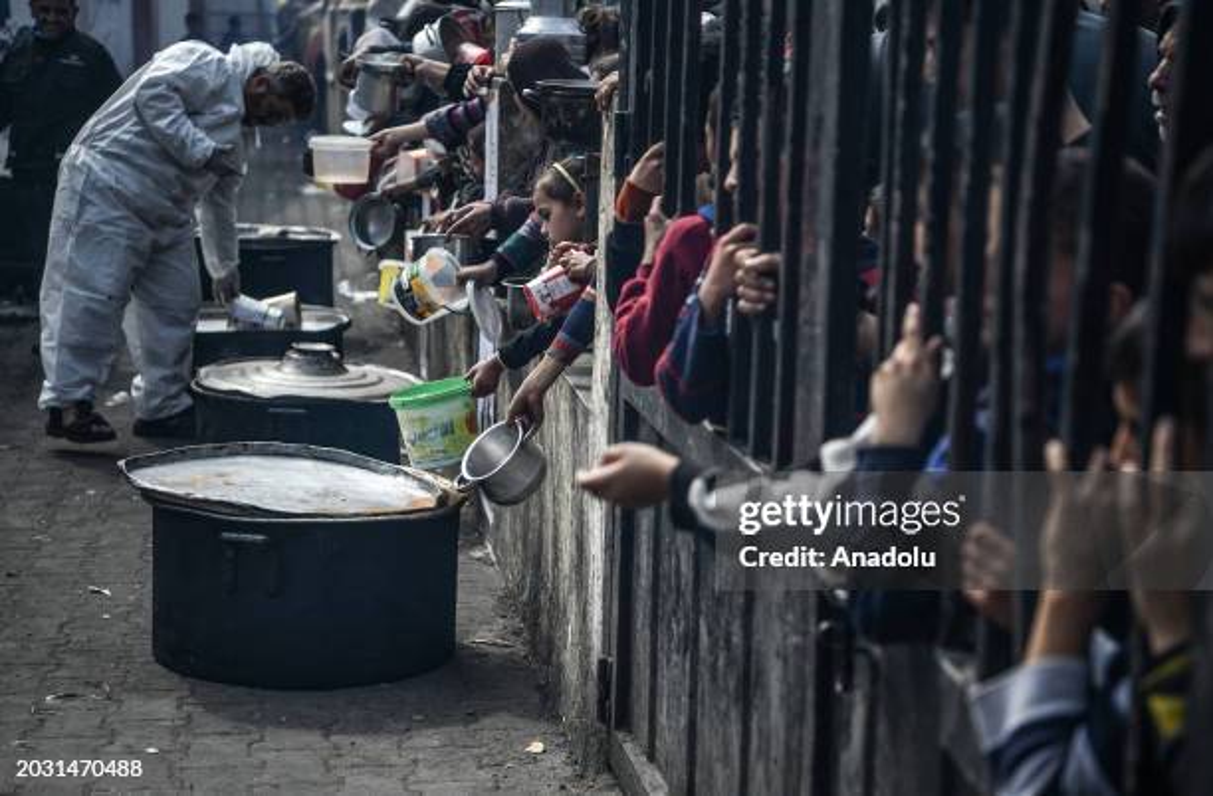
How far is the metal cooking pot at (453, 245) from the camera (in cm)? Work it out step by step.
Edge pixels: (411, 247), (481, 253)
True size ~ 27.5 cm
Apparent size = sqrt((481 - 411)**2 + (253 - 247)**2) = 70 px
Focal length ~ 1960 px
Depth = focal length * true size / apparent size = 1960 * 27.5 / 70 = 770.0 cm
